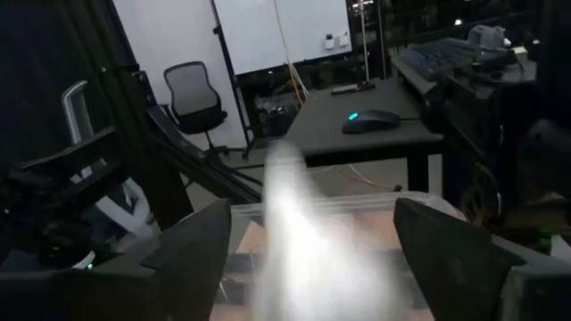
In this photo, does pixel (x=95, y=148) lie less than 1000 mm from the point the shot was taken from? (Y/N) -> Y
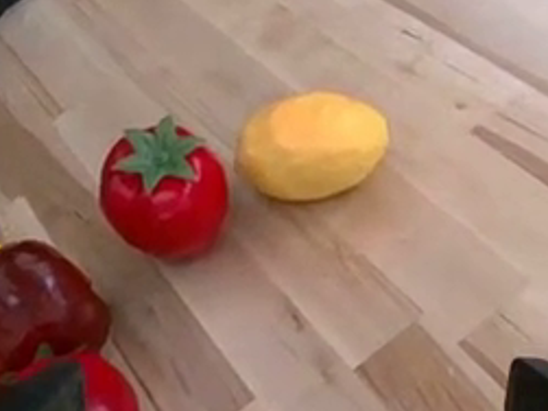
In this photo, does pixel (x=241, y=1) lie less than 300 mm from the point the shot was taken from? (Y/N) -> N
